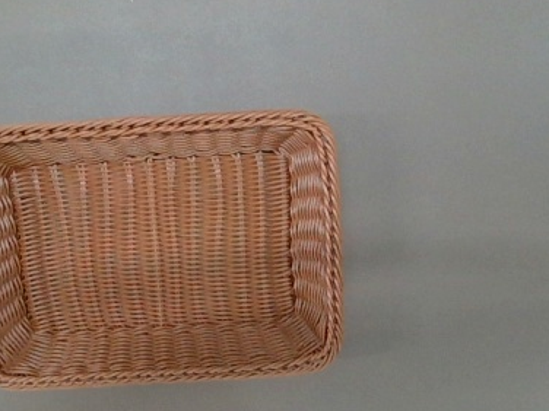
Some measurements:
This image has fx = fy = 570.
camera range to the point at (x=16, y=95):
51.9 centimetres.
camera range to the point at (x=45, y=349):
53.2 centimetres.
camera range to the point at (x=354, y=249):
58.2 centimetres.
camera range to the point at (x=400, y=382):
60.6 centimetres.
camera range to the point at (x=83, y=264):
54.4 centimetres.
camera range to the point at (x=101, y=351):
53.1 centimetres.
